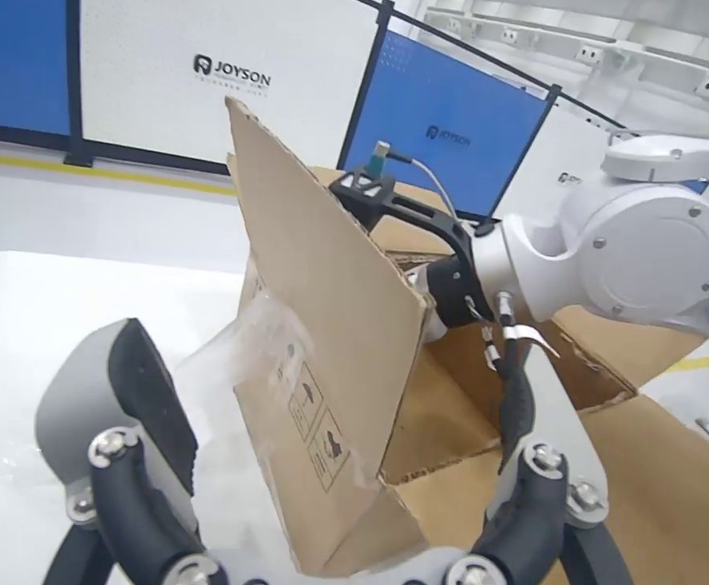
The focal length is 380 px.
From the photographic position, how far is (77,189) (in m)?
1.821

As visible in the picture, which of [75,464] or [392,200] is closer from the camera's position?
[75,464]

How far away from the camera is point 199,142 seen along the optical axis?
2.237 m

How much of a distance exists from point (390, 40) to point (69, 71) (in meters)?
1.727

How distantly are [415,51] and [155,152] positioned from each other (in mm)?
1656

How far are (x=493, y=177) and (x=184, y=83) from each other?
233.5cm

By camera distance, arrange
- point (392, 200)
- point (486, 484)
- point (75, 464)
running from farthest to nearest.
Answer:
point (392, 200), point (486, 484), point (75, 464)

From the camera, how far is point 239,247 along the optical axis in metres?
1.885

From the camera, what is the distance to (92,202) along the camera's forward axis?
176.9 centimetres

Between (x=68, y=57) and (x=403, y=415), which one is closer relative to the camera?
(x=403, y=415)

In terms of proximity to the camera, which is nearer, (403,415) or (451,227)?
(451,227)

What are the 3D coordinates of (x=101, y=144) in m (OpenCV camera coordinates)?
(-1.379, -0.814, 2.046)

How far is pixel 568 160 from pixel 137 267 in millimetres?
3748

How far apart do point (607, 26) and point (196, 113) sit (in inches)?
192.85

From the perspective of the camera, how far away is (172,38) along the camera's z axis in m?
1.919

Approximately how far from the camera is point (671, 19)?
4.246 m

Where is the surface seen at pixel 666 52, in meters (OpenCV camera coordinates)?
(3.559, -2.756, 4.444)

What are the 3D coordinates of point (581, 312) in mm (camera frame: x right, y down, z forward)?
(236, 21, 403)

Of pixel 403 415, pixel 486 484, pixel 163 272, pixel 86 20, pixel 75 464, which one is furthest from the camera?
pixel 86 20

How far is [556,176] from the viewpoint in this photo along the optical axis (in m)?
3.460

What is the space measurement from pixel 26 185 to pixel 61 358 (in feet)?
6.326

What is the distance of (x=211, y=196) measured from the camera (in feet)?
7.262

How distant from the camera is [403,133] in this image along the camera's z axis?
2711mm
